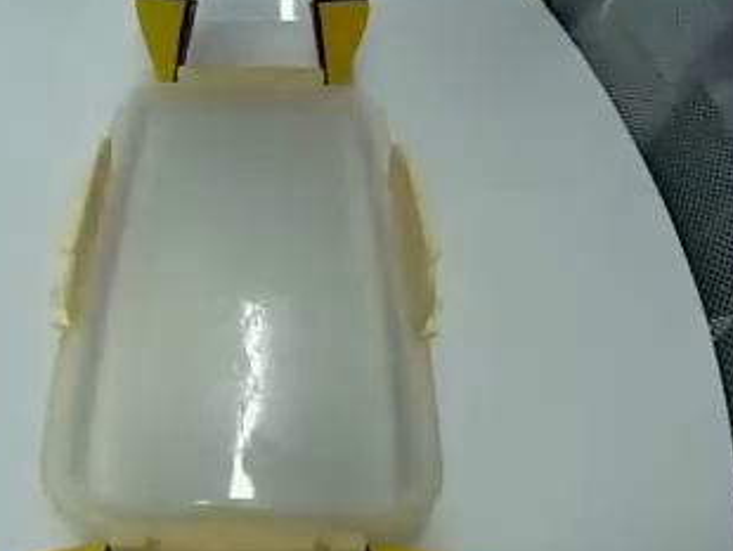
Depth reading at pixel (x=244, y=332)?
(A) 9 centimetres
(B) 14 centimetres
B
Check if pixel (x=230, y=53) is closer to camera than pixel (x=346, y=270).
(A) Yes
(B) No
B
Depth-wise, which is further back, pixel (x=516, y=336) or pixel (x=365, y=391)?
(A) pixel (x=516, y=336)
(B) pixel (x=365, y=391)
A
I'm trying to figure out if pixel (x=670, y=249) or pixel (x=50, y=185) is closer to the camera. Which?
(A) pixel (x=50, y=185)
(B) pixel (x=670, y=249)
A
